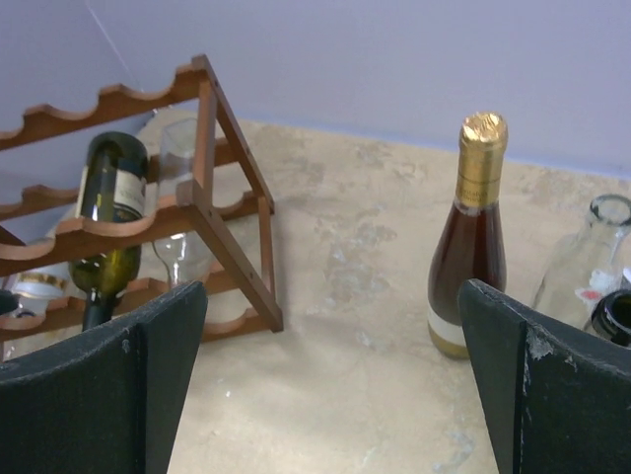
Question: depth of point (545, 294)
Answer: 36.4 cm

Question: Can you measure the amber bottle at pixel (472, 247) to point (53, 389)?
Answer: 30.9 cm

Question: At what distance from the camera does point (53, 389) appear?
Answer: 7.2 cm

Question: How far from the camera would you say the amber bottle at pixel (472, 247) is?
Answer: 33.1 cm

